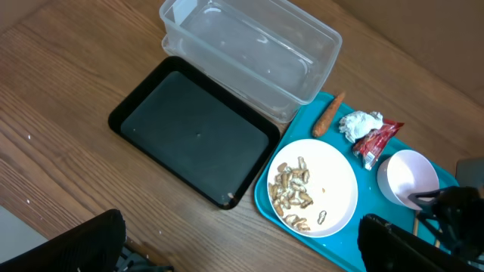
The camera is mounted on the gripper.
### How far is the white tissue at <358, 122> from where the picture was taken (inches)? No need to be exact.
about 20 in

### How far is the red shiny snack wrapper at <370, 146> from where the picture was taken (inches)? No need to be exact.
about 20 in

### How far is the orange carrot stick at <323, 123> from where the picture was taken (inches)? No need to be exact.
about 20 in

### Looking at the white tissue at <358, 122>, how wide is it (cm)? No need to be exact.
about 5 cm

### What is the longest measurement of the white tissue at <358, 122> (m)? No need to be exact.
about 0.09 m

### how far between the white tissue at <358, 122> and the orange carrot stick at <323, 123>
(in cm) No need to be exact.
about 8 cm

